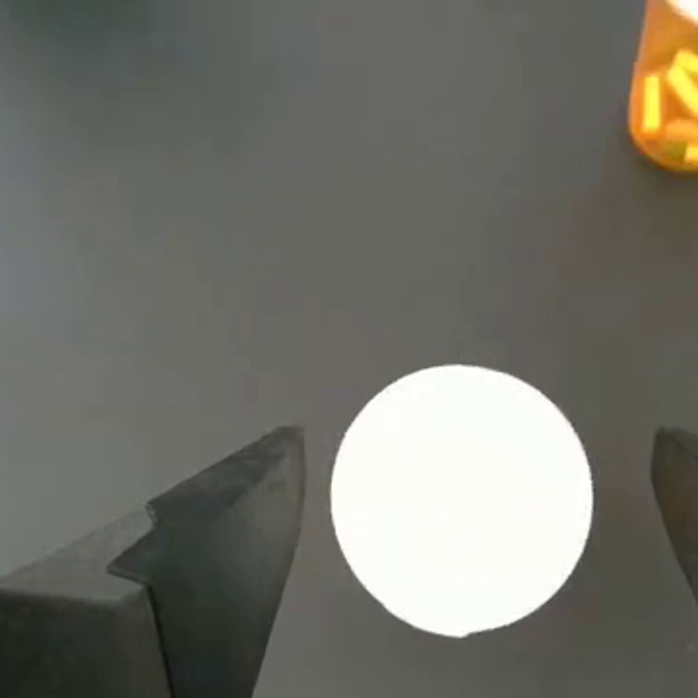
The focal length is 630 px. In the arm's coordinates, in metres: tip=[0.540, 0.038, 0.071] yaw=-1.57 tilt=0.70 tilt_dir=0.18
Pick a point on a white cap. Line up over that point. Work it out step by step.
White cap: at (464, 499)
Where the gripper would land: (476, 464)
Error right in the image ≈ -0.002 m
Error up in the image ≈ -0.006 m
Image right, in the arm's axes = (cos(yaw), sin(yaw)) = (cos(-1.57), sin(-1.57)) = (0.001, -1.000)
Image up, in the arm's axes = (-sin(yaw), cos(yaw)) = (1.000, 0.001)
Move = error right × image right + error up × image up = -0.002 × (0.001, -1.000) + (-0.006) × (1.000, 0.001) = (-0.006, 0.002) m
Target = tip + move = (0.540, 0.038) + (-0.006, 0.002) = (0.534, 0.040) m
Length of the move = √((-0.006)² + 0.002²) = 0.006 m
Lined up to begin with (within 0.02 m)? 0.006 < 0.02, so yes
